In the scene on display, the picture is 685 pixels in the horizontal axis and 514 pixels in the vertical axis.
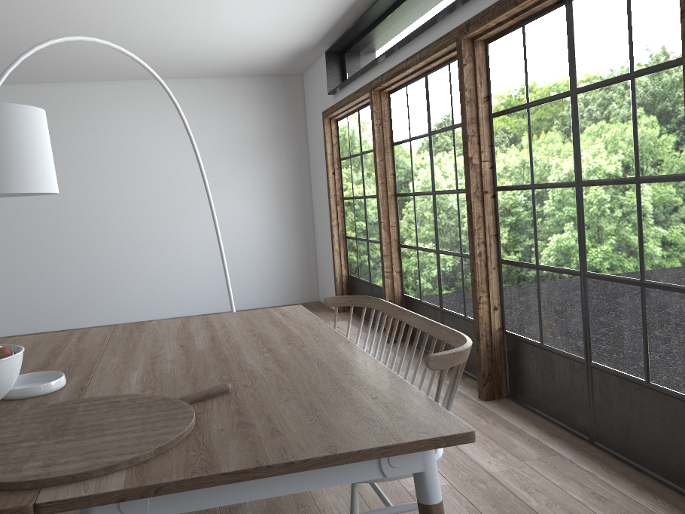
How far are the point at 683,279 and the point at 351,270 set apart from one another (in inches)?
193

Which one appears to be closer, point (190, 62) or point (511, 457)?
point (511, 457)

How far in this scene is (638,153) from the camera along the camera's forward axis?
2.78 m

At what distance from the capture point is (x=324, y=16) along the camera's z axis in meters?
5.65

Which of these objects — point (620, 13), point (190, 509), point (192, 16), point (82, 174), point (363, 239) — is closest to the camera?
point (190, 509)

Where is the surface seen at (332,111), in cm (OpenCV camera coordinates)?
(-11, -153, 694)

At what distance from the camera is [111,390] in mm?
2073

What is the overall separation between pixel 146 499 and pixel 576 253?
97.5 inches

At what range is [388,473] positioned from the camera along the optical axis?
61.0 inches

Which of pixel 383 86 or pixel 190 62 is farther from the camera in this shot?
pixel 190 62

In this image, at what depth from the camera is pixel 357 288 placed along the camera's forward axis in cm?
720

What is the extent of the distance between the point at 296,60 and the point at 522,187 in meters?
4.35

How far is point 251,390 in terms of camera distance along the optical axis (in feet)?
6.45

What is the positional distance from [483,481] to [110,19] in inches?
173

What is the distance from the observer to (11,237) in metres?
7.45

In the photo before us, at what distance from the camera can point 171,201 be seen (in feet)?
25.8

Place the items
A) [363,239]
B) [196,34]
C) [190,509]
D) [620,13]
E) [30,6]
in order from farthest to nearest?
1. [363,239]
2. [196,34]
3. [30,6]
4. [620,13]
5. [190,509]

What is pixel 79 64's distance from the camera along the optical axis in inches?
262

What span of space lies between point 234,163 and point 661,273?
603 cm

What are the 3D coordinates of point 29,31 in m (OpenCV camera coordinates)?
(-2.58, -1.85, 5.32)

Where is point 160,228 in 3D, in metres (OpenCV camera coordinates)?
(-2.17, -0.34, 7.86)

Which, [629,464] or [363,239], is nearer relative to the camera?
[629,464]

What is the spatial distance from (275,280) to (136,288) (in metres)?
1.67
